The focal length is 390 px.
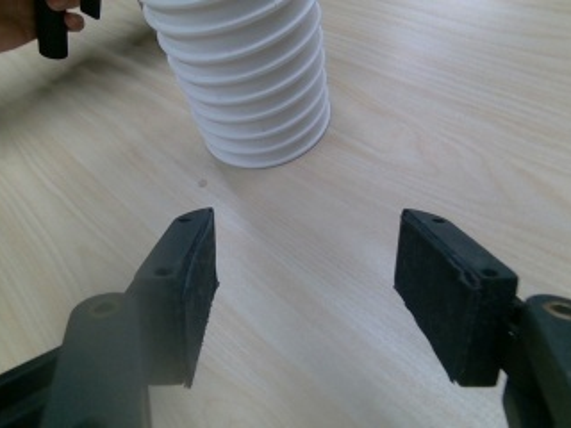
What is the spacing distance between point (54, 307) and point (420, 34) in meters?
0.30

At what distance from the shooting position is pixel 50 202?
25.8 centimetres

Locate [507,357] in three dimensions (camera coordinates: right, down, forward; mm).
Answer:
(42, 27, 75)

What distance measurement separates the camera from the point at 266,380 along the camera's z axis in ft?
0.55

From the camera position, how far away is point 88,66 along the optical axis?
35.4 centimetres

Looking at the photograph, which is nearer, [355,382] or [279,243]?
[355,382]

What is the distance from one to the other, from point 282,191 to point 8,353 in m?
0.17

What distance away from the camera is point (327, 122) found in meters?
0.25

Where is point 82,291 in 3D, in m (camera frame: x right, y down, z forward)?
(-0.113, 0.043, 0.211)

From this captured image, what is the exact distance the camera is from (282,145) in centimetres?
22.5

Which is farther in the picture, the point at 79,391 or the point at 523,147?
the point at 523,147

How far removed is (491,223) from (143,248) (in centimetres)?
18.4

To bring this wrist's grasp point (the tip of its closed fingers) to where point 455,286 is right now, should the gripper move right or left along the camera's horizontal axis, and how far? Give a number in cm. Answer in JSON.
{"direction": "right", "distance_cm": 2.9}

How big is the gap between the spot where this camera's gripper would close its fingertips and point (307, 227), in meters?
0.10

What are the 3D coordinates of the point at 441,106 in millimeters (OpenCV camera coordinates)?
(96, -66, 241)

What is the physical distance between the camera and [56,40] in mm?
311

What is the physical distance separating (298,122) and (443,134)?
0.09 m

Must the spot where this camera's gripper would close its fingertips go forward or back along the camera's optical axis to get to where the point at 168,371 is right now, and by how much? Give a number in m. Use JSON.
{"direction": "back", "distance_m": 0.038}

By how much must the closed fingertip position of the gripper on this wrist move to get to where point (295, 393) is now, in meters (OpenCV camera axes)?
(-0.001, 0.069, 0.050)

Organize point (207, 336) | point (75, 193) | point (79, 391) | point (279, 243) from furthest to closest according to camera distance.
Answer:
point (75, 193), point (279, 243), point (207, 336), point (79, 391)

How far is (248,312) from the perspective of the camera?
0.19 meters

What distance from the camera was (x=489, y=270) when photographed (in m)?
0.07

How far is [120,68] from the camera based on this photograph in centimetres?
34.1

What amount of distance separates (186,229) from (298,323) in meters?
0.10

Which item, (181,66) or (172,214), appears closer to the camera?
(181,66)

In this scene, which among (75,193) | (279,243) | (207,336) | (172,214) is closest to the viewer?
(207,336)

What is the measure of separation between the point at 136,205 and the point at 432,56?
22.3 cm
